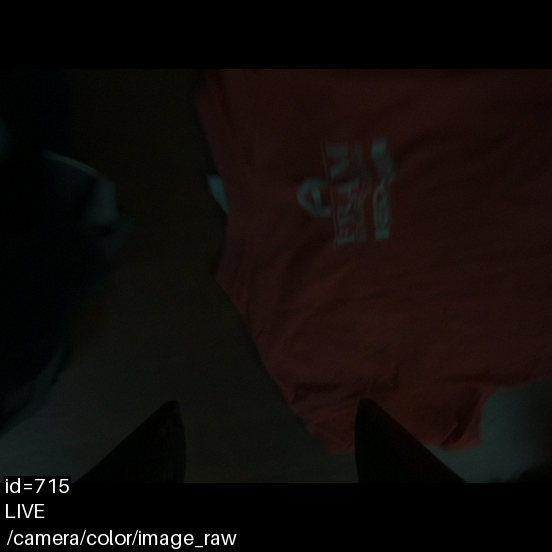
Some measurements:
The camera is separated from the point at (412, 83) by 36cm.
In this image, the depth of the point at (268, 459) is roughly 42cm.
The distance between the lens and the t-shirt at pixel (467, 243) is 40cm.
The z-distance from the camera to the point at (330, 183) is 37cm.
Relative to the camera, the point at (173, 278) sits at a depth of 37cm.
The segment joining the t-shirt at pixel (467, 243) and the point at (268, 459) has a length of 30cm.
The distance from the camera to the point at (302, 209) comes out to 37cm.
